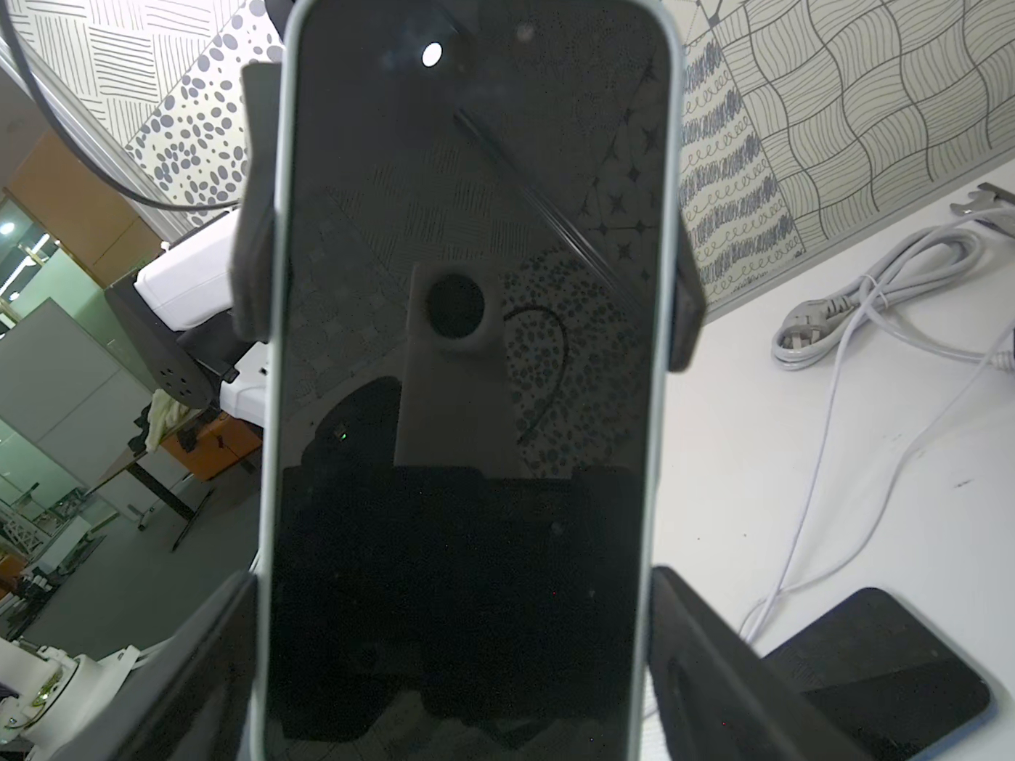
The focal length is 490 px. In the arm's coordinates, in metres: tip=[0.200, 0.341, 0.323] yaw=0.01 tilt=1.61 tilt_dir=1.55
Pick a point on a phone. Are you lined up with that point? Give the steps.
Phone: at (480, 107)
Spot straight below the gripper: (451, 598)
Error right in the picture ~ 0.050 m
Error up in the picture ~ 0.023 m
Picture right, in the arm's axes = (cos(yaw), sin(yaw)) = (cos(0.01), sin(0.01)) = (1.000, 0.010)
Picture up, in the arm's axes = (-sin(yaw), cos(yaw)) = (-0.010, 1.000)
Move = error right * picture right + error up * picture up = 0.050 * (1.000, 0.010) + 0.023 * (-0.010, 1.000) = (0.050, 0.024) m
Target = tip + move = (0.200, 0.341) + (0.050, 0.024) = (0.250, 0.365) m
Distance to move = sqrt(0.050**2 + 0.024**2) = 0.055 m
Lined up (within 0.02 m)? 0.055 >= 0.02, so no
